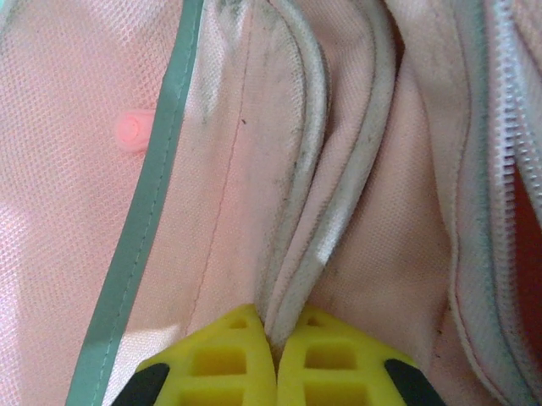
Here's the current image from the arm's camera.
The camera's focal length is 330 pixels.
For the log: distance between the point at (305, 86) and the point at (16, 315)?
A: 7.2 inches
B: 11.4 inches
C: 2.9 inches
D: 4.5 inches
D
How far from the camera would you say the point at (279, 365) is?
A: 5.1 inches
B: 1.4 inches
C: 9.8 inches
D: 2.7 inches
D
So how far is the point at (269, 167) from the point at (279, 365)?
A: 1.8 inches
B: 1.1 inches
A
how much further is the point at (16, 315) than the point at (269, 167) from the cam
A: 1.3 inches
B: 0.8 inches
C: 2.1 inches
B
